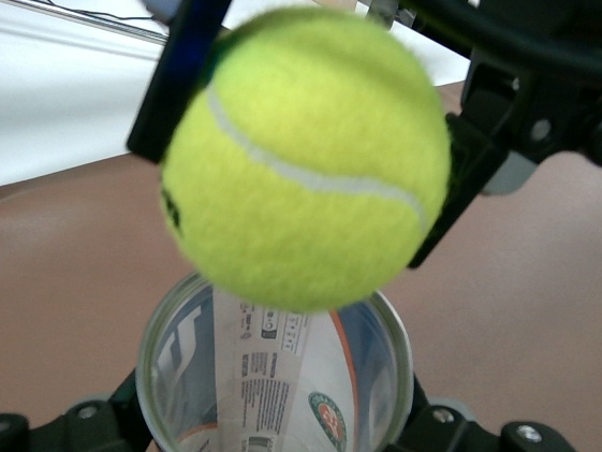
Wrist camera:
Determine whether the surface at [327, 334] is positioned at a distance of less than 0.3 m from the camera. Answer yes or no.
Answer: Yes.
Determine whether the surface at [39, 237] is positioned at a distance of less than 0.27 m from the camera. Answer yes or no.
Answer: No.
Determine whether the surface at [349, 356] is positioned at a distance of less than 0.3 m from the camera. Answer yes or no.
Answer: Yes.
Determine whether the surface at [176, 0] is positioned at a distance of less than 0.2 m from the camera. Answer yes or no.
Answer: Yes.
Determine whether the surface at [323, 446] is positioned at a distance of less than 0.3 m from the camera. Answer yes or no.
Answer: Yes.
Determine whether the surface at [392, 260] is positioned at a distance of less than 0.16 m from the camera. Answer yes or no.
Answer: Yes.
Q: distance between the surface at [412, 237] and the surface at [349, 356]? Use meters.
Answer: 0.068 m.
